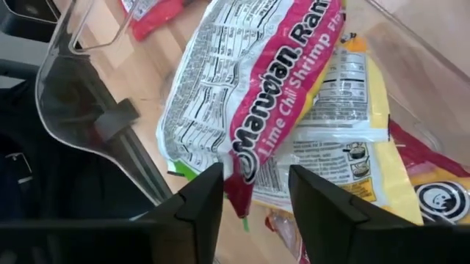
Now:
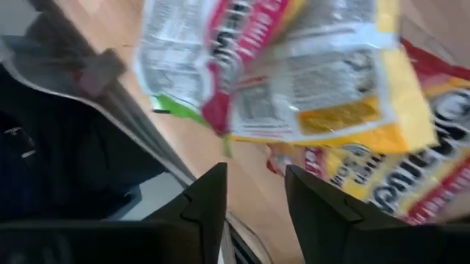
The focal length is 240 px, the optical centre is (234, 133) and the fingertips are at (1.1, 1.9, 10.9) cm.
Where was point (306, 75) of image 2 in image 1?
[309, 157]
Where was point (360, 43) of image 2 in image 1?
[357, 137]
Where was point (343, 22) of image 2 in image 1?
[342, 118]
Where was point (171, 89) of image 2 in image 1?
[190, 159]
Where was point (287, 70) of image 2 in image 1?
[292, 151]
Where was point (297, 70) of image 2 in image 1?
[301, 152]
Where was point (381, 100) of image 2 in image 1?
[374, 185]
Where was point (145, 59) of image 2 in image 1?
[169, 133]
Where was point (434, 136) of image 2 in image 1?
[420, 219]
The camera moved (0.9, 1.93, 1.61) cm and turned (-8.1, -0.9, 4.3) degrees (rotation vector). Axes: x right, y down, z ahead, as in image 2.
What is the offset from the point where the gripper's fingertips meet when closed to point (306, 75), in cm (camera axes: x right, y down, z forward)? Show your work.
Same point in image 1: (309, 157)
Lens distortion: small
With the camera's turn undone = (309, 157) rotated by (8.1, 0.9, -4.3) degrees = (313, 117)
Parallax in y = 117 − 75 = 42 px
Pixels from centre = 117 − 133 = -16 px
Depth = (focal length × move down − pixels from centre × move ahead) / parallax = (240 × 1.93 − (-16) × 1.61) / 42 = (463.2 − (-25.76)) / 42 = 488.96 / 42 = 11.6 cm
Right of the camera = (x − centre x) × depth / focal length = (306 − 234) × 11.6 / 240 = 3.5 cm
Down from the camera = (y − centre y) × depth / focal length = (75 − 133) × 11.6 / 240 = -2.8 cm
Offset = (right, down, depth) − fingertips = (3.5, -2.8, 11.6) − (1.1, 1.9, 10.9) = (2.4, -4.7, 0.7) cm
Is that point where the fingertips would close? no
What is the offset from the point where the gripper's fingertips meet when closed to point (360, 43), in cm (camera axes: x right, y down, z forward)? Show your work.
Same point in image 1: (357, 137)
Lens distortion: small
With the camera's turn undone = (357, 137) rotated by (8.1, 0.9, -4.3) degrees = (362, 93)
Parallax in y = 93 − 43 = 50 px
Pixels from centre = 93 − 133 = -40 px
Depth = (focal length × move down − pixels from centre × move ahead) / parallax = (240 × 1.93 − (-40) × 1.61) / 50 = (463.2 − (-64.4)) / 50 = 527.6 / 50 = 10.6 cm
Right of the camera = (x − centre x) × depth / focal length = (360 − 234) × 10.6 / 240 = 5.6 cm
Down from the camera = (y − centre y) × depth / focal length = (43 − 133) × 10.6 / 240 = -4.0 cm
Offset = (right, down, depth) − fingertips = (5.6, -4.0, 10.6) − (1.1, 1.9, 10.9) = (4.5, -5.9, -0.3) cm
Is that point where the fingertips would close? no
